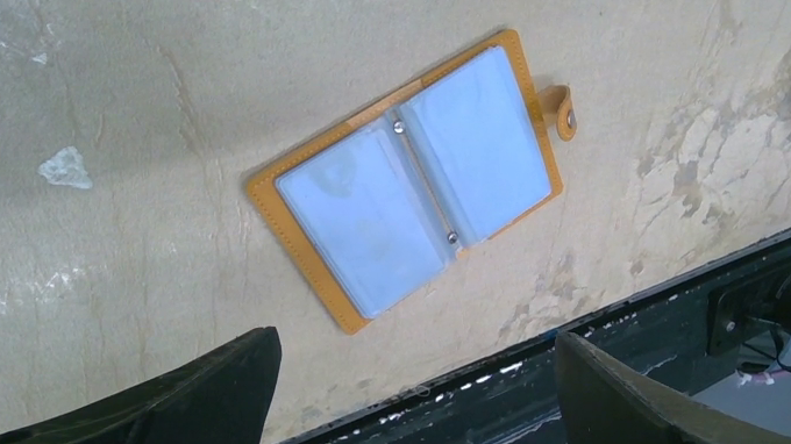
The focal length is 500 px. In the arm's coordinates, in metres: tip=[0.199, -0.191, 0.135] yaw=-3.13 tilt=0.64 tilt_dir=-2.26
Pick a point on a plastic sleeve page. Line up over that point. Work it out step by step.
Plastic sleeve page: at (469, 128)
Where the gripper would land: (320, 228)
Error right in the image: about 0.082 m
Error up in the image: about 0.045 m
Image right, in the arm's axes = (cos(yaw), sin(yaw)) = (cos(-3.13), sin(-3.13)) = (-1.000, -0.012)
Image up, in the arm's axes = (-sin(yaw), cos(yaw)) = (0.012, -1.000)
Move = error right * image right + error up * image up = 0.082 * (-1.000, -0.012) + 0.045 * (0.012, -1.000) = (-0.081, -0.046) m
New position = tip + move = (0.199, -0.191) + (-0.081, -0.046) = (0.118, -0.237) m
Distance to move = sqrt((-0.081)^2 + (-0.046)^2) = 0.093 m
Lined up before moving (within 0.02 m)? 0.093 >= 0.02, so no
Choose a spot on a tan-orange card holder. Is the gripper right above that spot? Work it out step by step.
Tan-orange card holder: at (548, 105)
Where the gripper would land: (320, 228)
Error right in the image: about 0.139 m
Error up in the image: about 0.055 m
Image right, in the arm's axes = (cos(yaw), sin(yaw)) = (cos(-3.13), sin(-3.13)) = (-1.000, -0.012)
Image up, in the arm's axes = (-sin(yaw), cos(yaw)) = (0.012, -1.000)
Move = error right * image right + error up * image up = 0.139 * (-1.000, -0.012) + 0.055 * (0.012, -1.000) = (-0.138, -0.057) m
New position = tip + move = (0.199, -0.191) + (-0.138, -0.057) = (0.061, -0.248) m
Distance to move = sqrt((-0.138)^2 + (-0.057)^2) = 0.149 m
Lined up (within 0.02 m)? 0.149 >= 0.02, so no
